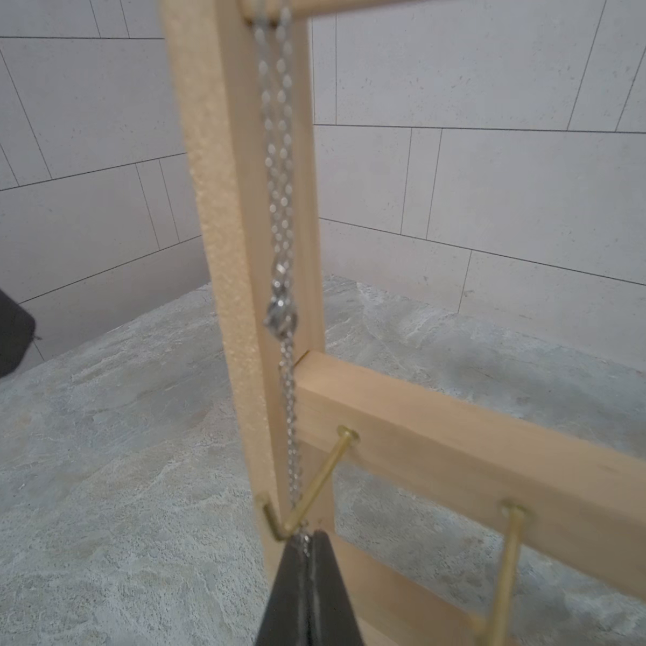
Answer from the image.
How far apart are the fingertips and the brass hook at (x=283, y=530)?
15 mm, roughly.

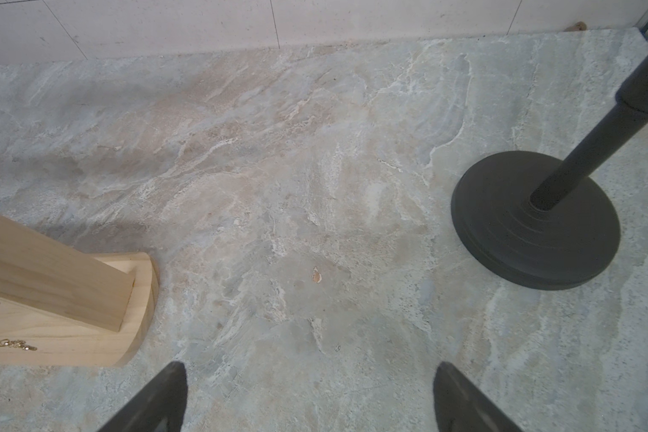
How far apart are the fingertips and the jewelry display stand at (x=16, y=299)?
174 mm, roughly.

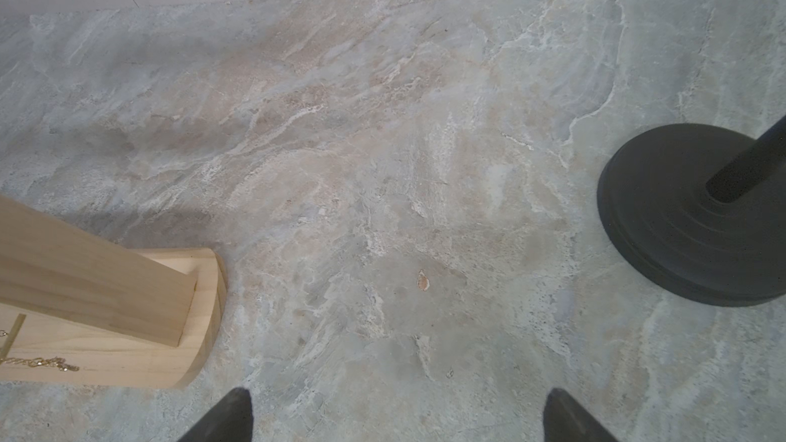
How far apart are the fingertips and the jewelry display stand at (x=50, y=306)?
162 mm, roughly.

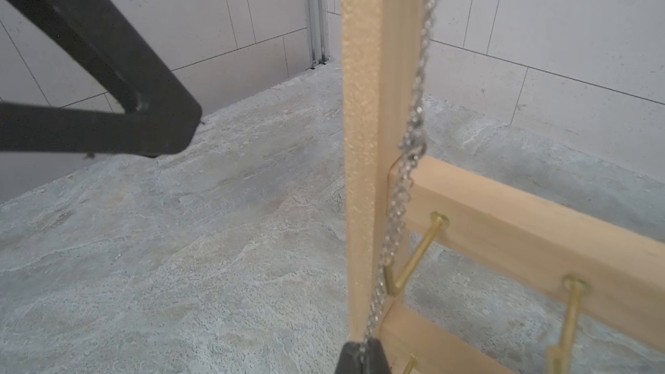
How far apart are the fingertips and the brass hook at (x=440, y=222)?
44 mm, roughly.

